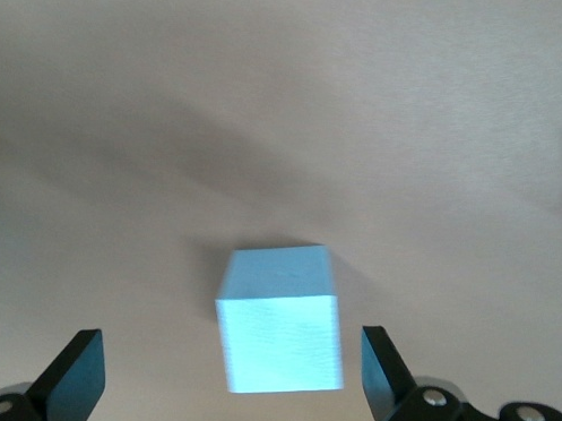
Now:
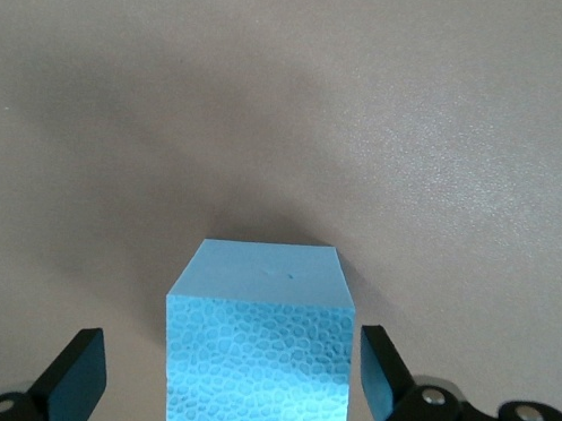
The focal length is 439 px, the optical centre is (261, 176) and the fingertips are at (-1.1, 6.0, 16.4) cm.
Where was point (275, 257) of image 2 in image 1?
[282, 260]
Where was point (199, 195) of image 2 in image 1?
[226, 220]
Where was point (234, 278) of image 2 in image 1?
[256, 282]
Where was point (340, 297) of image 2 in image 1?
[329, 288]
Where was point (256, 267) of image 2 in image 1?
[270, 270]
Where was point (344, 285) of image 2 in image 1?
[331, 278]
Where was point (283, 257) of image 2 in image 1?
[288, 259]
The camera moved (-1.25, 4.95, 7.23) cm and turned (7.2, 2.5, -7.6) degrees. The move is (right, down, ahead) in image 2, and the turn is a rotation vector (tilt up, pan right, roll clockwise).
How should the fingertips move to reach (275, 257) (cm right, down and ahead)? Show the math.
Same point in image 1: (282, 260)
Lens distortion: small
Without the rotation = (282, 260) rotated by (-7.2, -2.5, 7.6) degrees = (248, 320)
Disparity in y = 320 - 257 = 63 px
Pixels from centre = 320 - 176 = 144 px
Depth = (focal length * move down - pixels from centre * move ahead) / disparity = (439 * 4.95 - 144 * 7.23) / 63 = (2173.05 - 1041.12) / 63 = 1131.93 / 63 = 18.0 cm
Right of the camera = (x - centre x) * depth / focal length = (275 - 261) * 18.0 / 439 = 0.6 cm
Down from the camera = (y - centre y) * depth / focal length = (257 - 176) * 18.0 / 439 = 3.3 cm
From the fingertips = (right, down, depth) - fingertips = (0.6, 3.3, 18.0) - (-1.1, 6.0, 16.4) = (1.7, -2.7, 1.6) cm
Between the fingers? no
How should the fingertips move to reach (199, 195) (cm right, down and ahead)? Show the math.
Same point in image 1: (226, 220)
Lens distortion: small
Without the rotation = (226, 220) rotated by (-7.2, -2.5, 7.6) degrees = (196, 270)
Disparity in y = 270 - 195 = 75 px
Pixels from centre = 270 - 176 = 94 px
Depth = (focal length * move down - pixels from centre * move ahead) / disparity = (439 * 4.95 - 94 * 7.23) / 75 = (2173.05 - 679.62) / 75 = 1493.43 / 75 = 19.9 cm
Right of the camera = (x - centre x) * depth / focal length = (199 - 261) * 19.9 / 439 = -2.8 cm
Down from the camera = (y - centre y) * depth / focal length = (195 - 176) * 19.9 / 439 = 0.9 cm
From the fingertips = (right, down, depth) - fingertips = (-2.8, 0.9, 19.9) - (-1.1, 6.0, 16.4) = (-1.7, -5.1, 3.5) cm
Between the fingers? no
